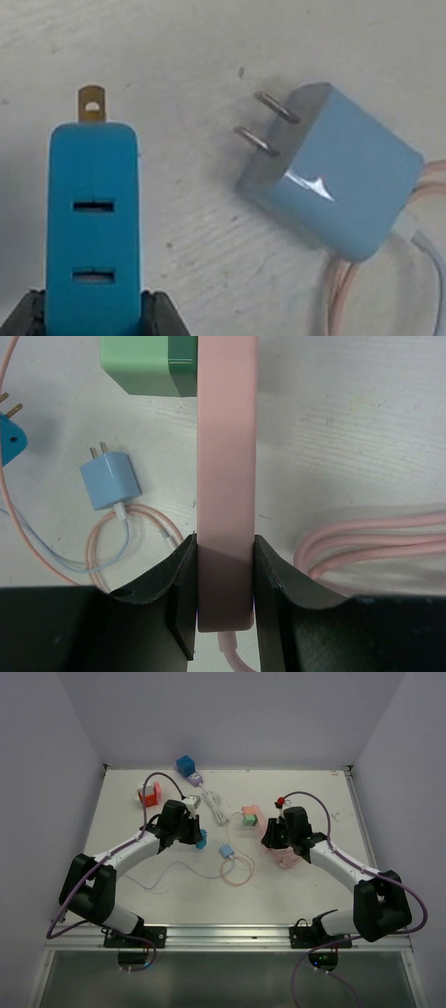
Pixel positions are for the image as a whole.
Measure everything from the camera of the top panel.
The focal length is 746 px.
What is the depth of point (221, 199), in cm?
24.5
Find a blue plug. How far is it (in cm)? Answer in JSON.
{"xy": [330, 174], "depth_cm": 22.6}
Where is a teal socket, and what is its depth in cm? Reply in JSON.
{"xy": [94, 241], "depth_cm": 12.8}
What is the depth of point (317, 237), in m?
0.234
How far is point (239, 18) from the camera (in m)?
0.242
